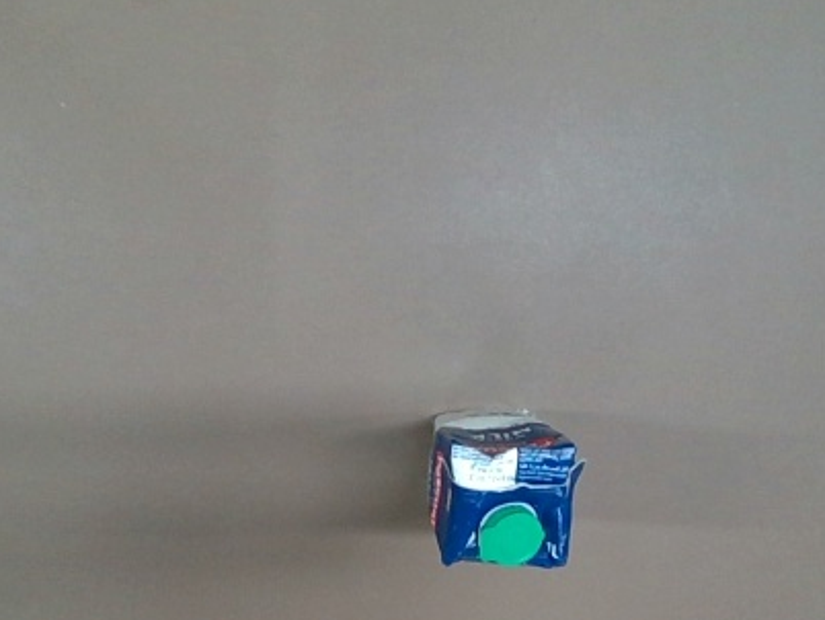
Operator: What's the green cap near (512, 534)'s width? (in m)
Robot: 0.035
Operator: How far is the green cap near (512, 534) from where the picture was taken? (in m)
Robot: 0.414
